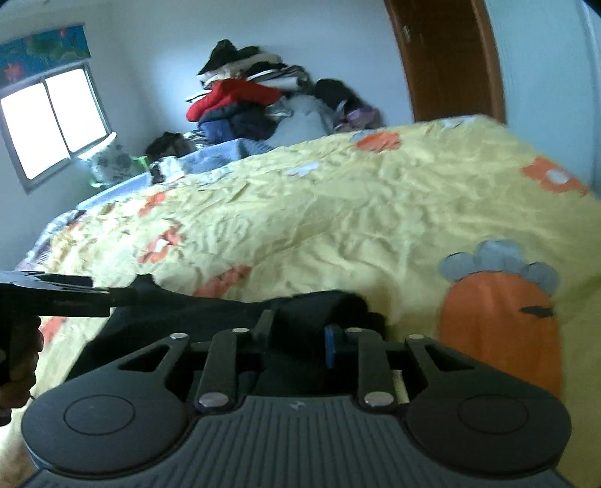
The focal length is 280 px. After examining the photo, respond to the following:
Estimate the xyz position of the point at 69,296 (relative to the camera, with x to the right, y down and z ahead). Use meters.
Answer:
(-0.190, 0.037, 0.173)

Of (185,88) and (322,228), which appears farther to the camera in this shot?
(185,88)

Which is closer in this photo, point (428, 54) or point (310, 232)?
point (310, 232)

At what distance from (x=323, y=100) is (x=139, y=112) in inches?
80.48

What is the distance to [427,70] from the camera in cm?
173.0

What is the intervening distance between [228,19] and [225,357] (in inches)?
110.55

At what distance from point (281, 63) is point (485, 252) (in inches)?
88.19

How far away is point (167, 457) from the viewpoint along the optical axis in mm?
36

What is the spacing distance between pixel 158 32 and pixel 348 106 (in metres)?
2.116

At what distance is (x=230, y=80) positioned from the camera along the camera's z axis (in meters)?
1.623

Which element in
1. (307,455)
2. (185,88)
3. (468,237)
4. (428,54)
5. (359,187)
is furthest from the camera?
(185,88)

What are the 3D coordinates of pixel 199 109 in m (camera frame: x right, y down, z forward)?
(-0.735, -1.051, 1.805)

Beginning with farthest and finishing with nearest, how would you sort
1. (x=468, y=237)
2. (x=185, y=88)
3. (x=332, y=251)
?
(x=185, y=88)
(x=332, y=251)
(x=468, y=237)

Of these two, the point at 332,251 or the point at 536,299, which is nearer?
the point at 536,299

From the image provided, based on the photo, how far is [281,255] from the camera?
0.946ft

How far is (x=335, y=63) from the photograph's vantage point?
6.372ft

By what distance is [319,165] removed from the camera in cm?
47.7

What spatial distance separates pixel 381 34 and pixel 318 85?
28.12 inches

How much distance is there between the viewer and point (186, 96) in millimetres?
2363

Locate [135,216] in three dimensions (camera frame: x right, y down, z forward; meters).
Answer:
(-0.423, -0.093, 0.639)

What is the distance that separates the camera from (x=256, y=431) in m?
0.047

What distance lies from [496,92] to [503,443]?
5.026 feet

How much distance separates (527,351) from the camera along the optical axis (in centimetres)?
12.1
